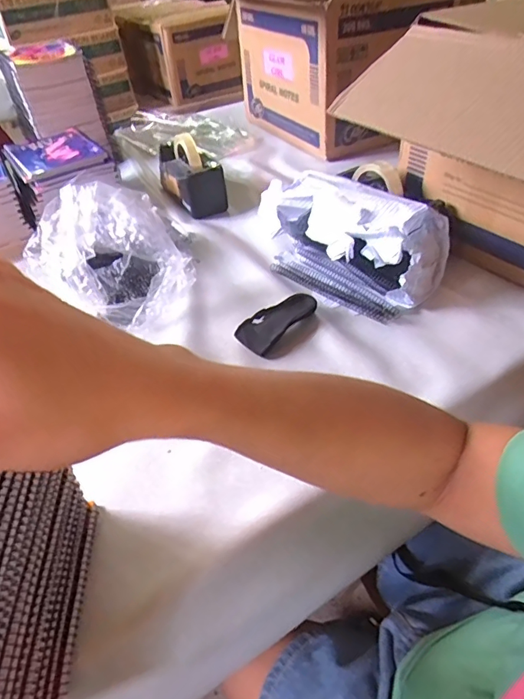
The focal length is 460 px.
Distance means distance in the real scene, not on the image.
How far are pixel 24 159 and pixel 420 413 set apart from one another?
2.924 ft

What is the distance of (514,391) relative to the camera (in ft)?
1.880

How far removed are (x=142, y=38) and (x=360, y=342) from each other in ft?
5.936

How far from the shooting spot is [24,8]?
150.9 centimetres

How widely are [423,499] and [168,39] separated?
6.215ft

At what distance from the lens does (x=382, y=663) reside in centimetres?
45.2

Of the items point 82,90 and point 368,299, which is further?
point 82,90

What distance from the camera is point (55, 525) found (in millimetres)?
374

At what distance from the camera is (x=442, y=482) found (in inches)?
10.52

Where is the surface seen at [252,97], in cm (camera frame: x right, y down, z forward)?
(-2.5, -64.9, 119.1)

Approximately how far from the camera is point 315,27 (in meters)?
0.878

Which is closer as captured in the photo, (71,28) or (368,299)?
(368,299)

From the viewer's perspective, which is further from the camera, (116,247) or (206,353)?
(116,247)

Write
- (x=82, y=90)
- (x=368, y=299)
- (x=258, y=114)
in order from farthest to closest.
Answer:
1. (x=258, y=114)
2. (x=82, y=90)
3. (x=368, y=299)

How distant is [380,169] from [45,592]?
0.681 m

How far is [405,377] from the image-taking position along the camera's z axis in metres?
0.553

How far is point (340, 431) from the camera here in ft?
0.754

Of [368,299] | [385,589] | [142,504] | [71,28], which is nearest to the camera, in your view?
[142,504]

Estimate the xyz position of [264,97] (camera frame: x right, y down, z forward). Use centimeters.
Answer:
(0.7, -62.1, 114.0)

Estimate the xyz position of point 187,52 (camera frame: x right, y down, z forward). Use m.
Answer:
(-0.278, -1.106, 1.723)

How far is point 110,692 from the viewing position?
0.384m

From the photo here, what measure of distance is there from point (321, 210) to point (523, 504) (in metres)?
0.542

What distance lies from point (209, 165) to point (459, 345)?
1.794 ft
